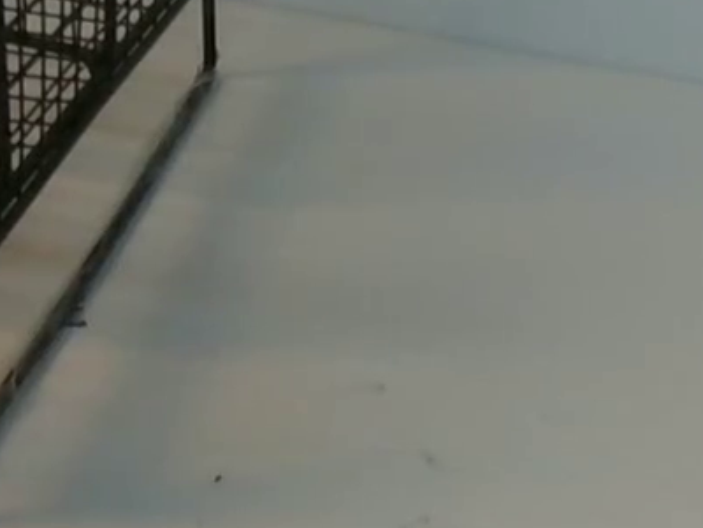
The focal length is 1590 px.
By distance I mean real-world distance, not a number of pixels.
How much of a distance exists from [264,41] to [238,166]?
0.088 m

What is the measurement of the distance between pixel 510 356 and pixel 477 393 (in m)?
0.020

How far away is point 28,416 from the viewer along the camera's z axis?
0.371 metres

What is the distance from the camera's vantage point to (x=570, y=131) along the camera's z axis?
0.519m

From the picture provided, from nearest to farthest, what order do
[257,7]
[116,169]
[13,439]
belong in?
[13,439] → [116,169] → [257,7]

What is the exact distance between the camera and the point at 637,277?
17.53 inches

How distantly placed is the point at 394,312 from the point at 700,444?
89 millimetres

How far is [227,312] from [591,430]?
0.323 feet

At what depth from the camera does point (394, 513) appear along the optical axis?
0.353 metres

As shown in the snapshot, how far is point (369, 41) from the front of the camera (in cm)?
56.2

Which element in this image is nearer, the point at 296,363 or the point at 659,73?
the point at 296,363

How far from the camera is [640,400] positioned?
396mm

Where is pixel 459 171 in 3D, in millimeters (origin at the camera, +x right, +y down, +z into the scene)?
(33, -28, 489)

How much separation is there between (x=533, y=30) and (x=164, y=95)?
0.137 m

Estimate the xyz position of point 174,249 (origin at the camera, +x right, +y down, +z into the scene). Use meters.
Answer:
(-0.046, -0.004, 0.437)

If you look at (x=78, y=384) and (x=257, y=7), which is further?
(x=257, y=7)

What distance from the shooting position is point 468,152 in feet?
1.643

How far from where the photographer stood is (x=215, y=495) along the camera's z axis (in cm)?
35.3

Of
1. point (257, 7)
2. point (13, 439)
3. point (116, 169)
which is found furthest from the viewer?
point (257, 7)

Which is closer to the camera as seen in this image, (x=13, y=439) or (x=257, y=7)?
(x=13, y=439)

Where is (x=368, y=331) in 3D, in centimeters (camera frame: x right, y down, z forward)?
(0.4, 1.7, 41.2)

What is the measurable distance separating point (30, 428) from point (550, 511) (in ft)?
0.387

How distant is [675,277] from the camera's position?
447 mm
